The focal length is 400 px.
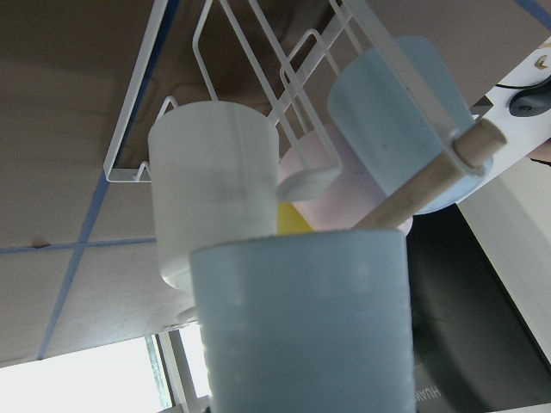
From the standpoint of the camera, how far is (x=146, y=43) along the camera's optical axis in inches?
9.81

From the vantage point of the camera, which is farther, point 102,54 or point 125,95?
point 125,95

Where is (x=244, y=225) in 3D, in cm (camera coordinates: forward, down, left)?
(18.2, 0.9, 1.4)

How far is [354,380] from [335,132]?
19.7 centimetres

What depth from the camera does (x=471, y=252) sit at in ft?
1.94

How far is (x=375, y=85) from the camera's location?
219mm

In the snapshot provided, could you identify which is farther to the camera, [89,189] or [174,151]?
[89,189]

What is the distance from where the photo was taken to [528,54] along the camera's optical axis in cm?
44.0

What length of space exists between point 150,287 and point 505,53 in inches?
21.67

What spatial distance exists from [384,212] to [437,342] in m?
0.58

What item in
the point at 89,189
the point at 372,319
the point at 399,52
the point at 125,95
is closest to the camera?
the point at 372,319

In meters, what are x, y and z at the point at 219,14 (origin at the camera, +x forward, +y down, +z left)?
(0.257, -0.123, 0.037)

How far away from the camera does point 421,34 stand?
0.35m

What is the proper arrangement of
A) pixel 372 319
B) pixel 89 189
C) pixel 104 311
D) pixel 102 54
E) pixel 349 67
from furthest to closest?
pixel 104 311 > pixel 89 189 > pixel 102 54 > pixel 349 67 > pixel 372 319

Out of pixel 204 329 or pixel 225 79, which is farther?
pixel 225 79

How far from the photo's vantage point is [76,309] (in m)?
0.57

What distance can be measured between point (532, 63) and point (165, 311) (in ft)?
2.52

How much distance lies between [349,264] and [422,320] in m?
0.67

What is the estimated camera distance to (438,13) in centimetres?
33.3

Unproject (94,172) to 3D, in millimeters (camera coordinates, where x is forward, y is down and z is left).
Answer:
(340, -28, 155)

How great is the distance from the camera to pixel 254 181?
19.3 centimetres

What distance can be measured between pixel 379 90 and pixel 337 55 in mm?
128

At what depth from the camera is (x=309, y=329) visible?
0.314 feet
